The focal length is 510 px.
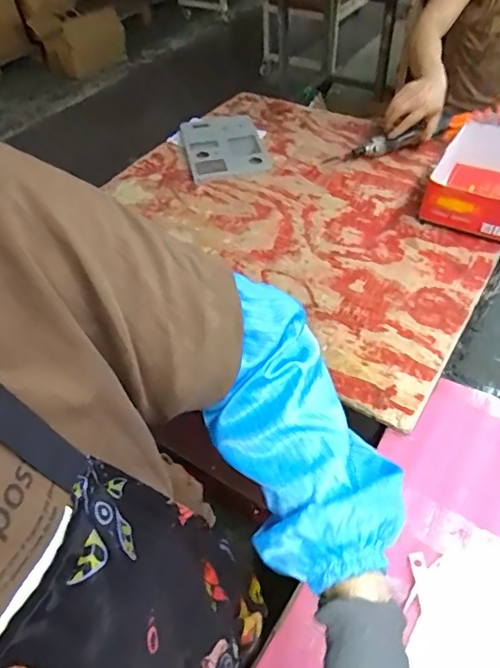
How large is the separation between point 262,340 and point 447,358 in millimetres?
518

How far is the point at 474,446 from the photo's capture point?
2.211 feet

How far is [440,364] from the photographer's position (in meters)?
0.749

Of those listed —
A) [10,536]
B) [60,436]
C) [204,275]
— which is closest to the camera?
[10,536]

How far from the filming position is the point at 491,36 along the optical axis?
61.09 inches

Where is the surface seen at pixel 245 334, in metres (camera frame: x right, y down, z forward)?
(-0.003, 0.000, 0.335)

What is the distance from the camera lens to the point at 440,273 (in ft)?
2.913

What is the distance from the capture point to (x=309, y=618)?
0.537m

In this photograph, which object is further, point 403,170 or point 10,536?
point 403,170

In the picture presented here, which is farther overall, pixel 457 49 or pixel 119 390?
pixel 457 49

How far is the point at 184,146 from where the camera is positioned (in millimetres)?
1256

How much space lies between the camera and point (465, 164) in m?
1.141

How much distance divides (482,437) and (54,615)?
1.991 feet

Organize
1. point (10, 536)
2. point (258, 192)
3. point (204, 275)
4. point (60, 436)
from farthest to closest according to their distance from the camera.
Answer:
point (258, 192) > point (204, 275) > point (60, 436) > point (10, 536)

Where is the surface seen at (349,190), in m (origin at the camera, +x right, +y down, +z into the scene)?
(0.214, -0.309, 1.091)

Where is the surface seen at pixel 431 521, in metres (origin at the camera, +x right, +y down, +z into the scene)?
(0.214, 0.221, 0.595)

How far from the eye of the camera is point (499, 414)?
0.697 m

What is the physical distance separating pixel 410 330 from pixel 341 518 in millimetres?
547

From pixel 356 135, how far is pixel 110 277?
1167mm

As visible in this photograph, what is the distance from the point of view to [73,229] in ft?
0.784

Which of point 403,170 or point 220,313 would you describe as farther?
point 403,170

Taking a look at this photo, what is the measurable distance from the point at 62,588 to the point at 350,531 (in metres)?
0.160

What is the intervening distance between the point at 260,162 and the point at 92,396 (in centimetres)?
103.7
